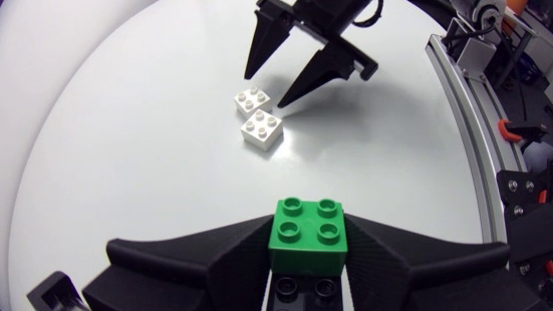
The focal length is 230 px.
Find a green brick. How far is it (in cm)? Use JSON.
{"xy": [307, 245], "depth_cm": 8.3}
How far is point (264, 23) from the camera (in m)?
0.214
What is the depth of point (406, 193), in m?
0.213
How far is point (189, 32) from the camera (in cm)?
36.3
